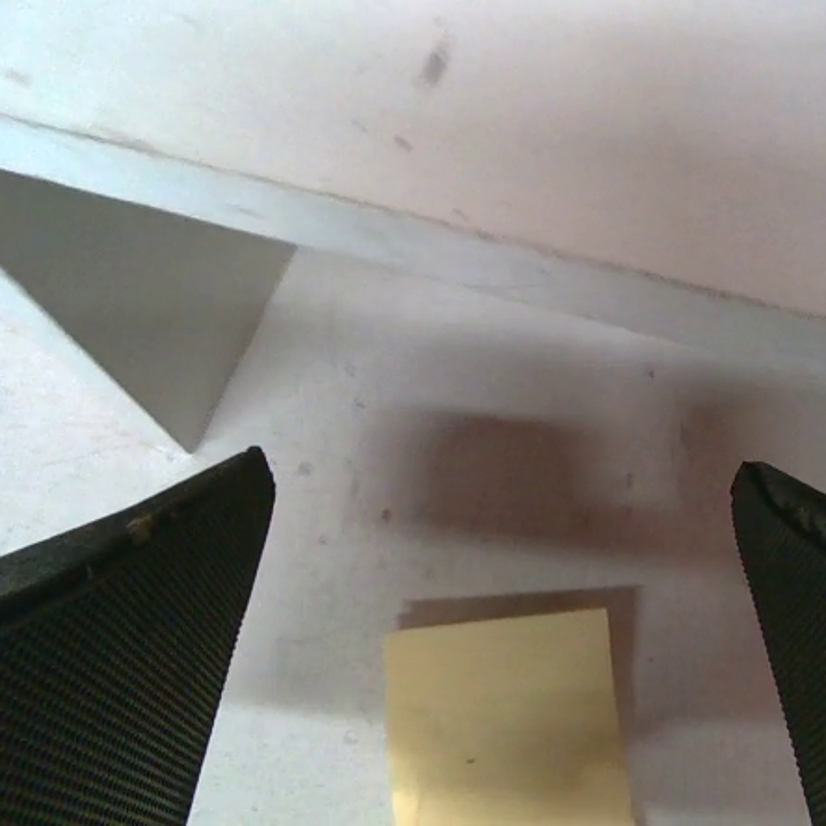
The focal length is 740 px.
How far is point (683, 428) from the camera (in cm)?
20.3
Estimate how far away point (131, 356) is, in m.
0.158
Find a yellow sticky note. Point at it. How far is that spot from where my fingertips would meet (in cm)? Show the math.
Where the fingertips would meet: at (501, 473), depth ≈ 14.9 cm
Yellow sticky note: at (508, 717), depth ≈ 16.3 cm
Ahead = object depth − fingertip depth = 16.3 − 14.9 = 1.4 cm
Right of the fingertips ≈ 0.1 cm
Down from the fingertips ≈ 5.6 cm
Total distance = √(ahead² + right² + down²) = √(1.4² + 0.1² + 5.6²) = 5.8 cm
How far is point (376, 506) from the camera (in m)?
0.191
